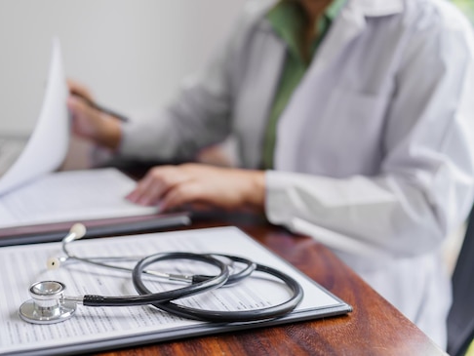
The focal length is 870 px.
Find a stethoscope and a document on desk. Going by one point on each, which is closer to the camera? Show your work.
Stethoscope: at (228, 274), depth ≈ 78.1 cm
Document on desk: at (49, 203), depth ≈ 101.7 cm
Compare the depths: 78.1 < 101.7
Closer to the camera: stethoscope
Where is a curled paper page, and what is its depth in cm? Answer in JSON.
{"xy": [20, 171], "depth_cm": 100.9}
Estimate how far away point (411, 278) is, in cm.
112.3
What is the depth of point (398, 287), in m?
1.11
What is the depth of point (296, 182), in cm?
103.4
